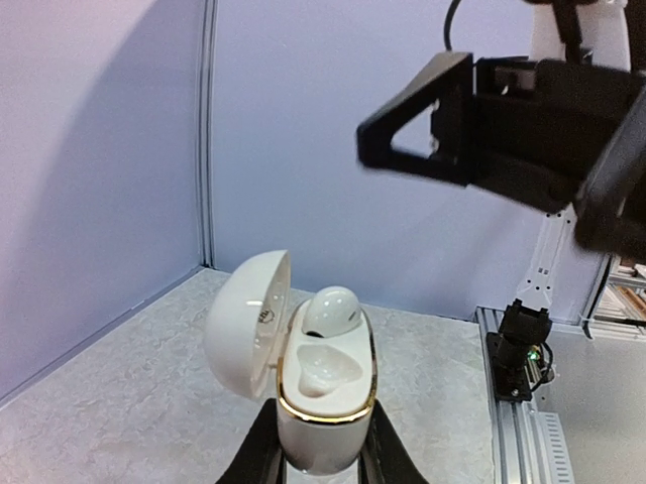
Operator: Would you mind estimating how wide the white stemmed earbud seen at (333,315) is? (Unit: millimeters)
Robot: 14 millimeters
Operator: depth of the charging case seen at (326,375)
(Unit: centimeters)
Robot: 7.1 centimeters
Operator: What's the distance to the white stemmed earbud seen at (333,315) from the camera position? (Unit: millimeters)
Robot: 86 millimeters
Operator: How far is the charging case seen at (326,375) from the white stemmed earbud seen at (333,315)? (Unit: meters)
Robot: 0.018 meters
